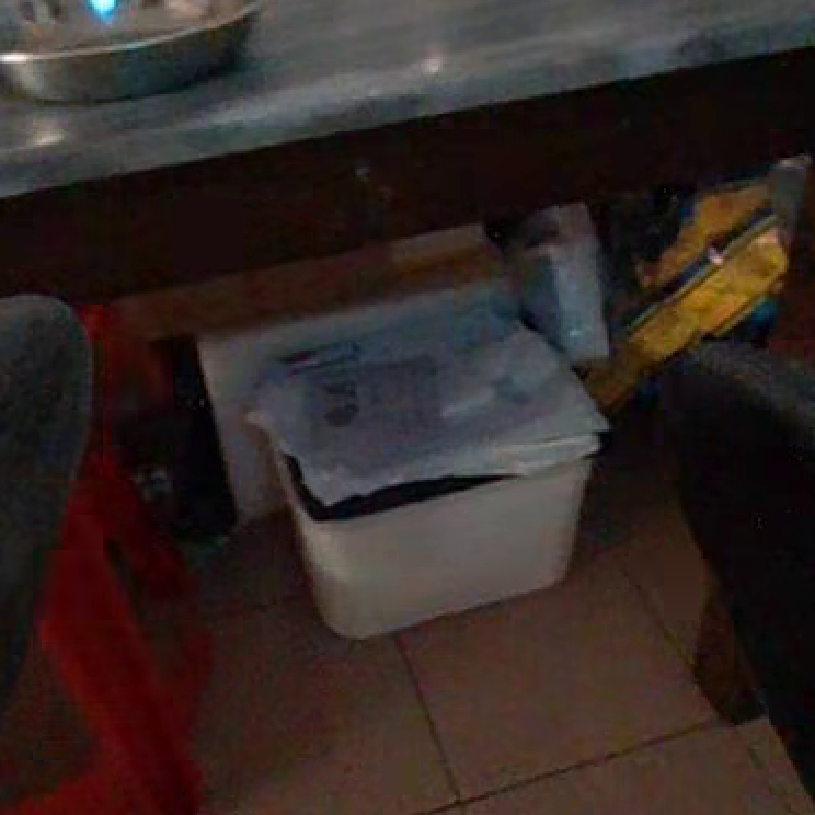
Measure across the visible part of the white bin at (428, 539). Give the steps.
Physical size ~ 30.5 cm
Edges: (302, 546), (575, 531)
Size in pixels = sqrt((575 - 302)**2 + (546 - 531)**2) = 273 px
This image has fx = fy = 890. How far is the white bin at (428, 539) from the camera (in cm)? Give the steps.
Depth = focal length * physical size / size in pixels = 890 * 30.5 / 273 = 99.4 cm
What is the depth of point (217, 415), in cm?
106.4
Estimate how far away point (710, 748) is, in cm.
86.3
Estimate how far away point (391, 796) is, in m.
0.863
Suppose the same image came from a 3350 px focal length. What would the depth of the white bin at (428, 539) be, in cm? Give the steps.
Depth = focal length * physical size / size in pixels = 3350 * 30.5 / 273 = 374.3 cm
